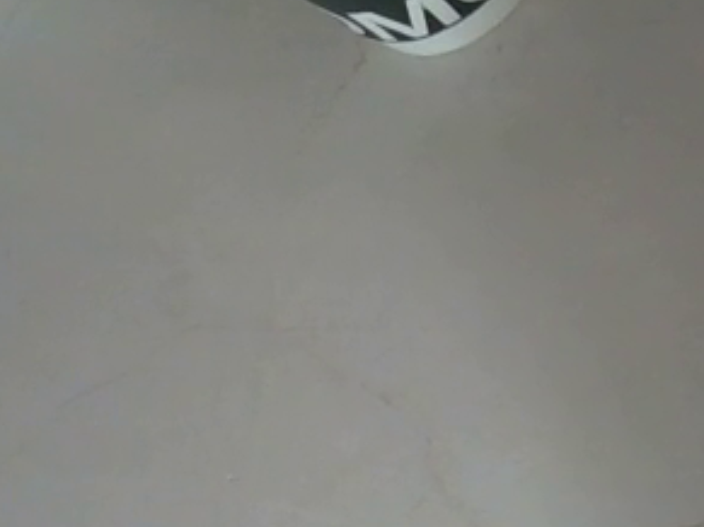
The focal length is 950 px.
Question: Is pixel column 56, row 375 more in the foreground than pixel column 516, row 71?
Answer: No.

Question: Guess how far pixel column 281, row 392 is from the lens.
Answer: Approx. 10.2 inches.

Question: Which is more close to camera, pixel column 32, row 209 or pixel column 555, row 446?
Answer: Pixel column 555, row 446.

